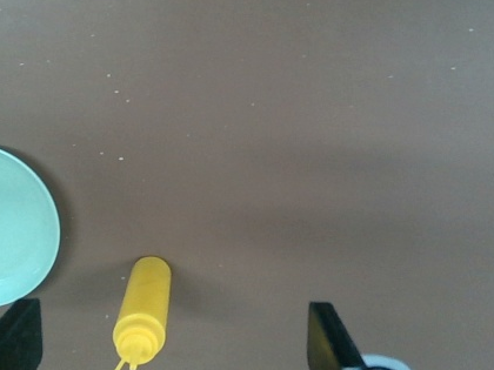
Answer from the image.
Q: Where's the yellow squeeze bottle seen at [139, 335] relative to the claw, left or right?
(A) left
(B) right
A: A
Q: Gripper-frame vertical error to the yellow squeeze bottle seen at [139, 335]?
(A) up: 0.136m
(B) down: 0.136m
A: B
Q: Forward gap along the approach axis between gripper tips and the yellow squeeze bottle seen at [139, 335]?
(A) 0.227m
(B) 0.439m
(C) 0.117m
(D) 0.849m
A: A
